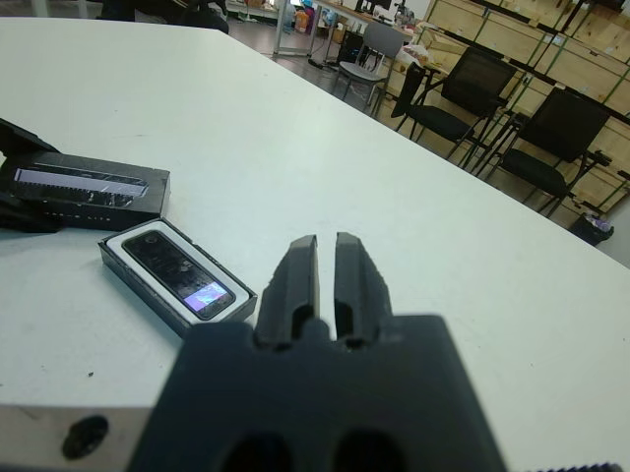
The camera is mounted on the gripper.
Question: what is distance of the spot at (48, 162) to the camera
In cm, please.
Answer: It's 22.8 cm away.

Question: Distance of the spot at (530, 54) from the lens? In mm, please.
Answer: Somewhere near 2067 mm.

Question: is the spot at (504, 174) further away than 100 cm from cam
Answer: yep

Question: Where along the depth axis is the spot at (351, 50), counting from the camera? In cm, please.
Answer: Close to 314.3 cm.

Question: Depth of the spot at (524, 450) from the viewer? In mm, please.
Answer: I'd say 209 mm.

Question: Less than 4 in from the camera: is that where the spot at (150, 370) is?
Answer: nope

